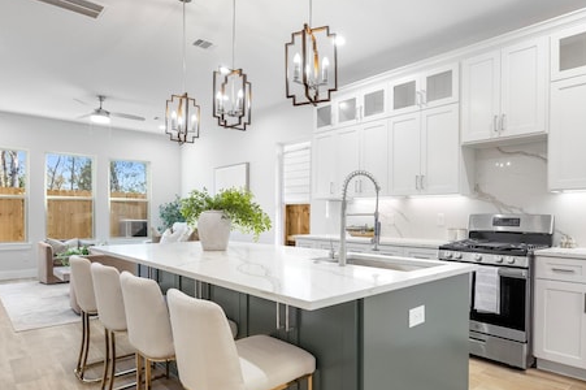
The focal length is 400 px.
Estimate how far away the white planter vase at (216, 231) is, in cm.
285.4
